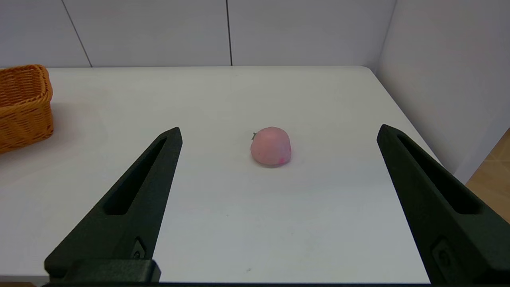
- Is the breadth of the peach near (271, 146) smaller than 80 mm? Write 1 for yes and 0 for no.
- 1
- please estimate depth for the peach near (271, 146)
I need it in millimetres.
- about 382 mm
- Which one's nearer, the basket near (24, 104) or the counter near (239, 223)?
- the counter
